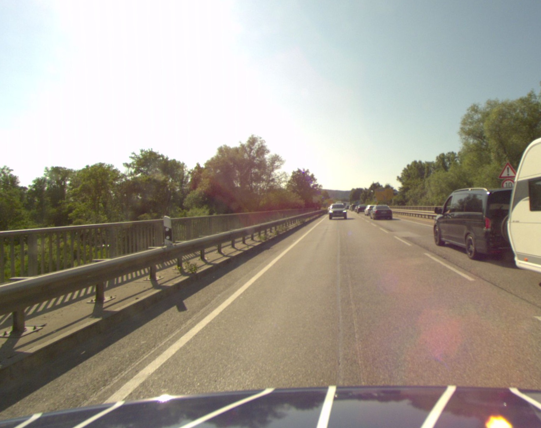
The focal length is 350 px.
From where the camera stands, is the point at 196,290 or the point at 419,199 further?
the point at 419,199

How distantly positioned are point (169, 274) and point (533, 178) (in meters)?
7.50

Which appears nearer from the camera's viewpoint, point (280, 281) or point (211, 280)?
point (280, 281)

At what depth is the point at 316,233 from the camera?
20.1 meters

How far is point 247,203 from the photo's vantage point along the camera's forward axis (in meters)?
53.2

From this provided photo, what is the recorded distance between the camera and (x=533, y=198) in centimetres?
509

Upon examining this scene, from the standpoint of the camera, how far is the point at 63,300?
472cm

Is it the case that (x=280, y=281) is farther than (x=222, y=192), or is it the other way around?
(x=222, y=192)

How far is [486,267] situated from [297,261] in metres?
5.07

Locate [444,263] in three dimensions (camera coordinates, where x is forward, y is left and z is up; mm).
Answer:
(8470, -4533, -1296)

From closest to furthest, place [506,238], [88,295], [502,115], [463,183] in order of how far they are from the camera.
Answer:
[88,295] → [506,238] → [502,115] → [463,183]

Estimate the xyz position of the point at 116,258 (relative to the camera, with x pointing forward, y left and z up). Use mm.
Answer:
(8212, 3136, -929)

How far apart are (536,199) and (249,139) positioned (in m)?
53.1

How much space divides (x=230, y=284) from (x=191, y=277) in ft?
2.70

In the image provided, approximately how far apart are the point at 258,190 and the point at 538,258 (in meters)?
49.0

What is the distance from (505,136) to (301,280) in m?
33.8

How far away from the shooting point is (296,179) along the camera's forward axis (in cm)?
7548

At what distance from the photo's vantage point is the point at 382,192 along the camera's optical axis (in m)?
74.8

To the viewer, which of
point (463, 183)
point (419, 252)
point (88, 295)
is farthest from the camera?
point (463, 183)

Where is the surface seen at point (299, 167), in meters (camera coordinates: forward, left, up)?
(77.63, -7.19, 10.13)

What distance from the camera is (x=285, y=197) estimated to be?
5728 cm

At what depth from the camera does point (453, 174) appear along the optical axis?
38.8 m

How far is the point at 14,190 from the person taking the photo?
85307 mm
